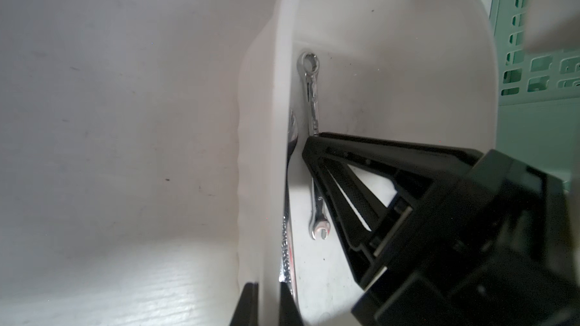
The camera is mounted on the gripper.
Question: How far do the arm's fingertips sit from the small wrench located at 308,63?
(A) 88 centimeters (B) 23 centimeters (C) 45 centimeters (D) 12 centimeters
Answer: D

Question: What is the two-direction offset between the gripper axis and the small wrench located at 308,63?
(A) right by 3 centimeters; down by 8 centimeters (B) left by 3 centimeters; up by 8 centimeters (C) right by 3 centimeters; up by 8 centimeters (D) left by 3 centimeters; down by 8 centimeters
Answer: C

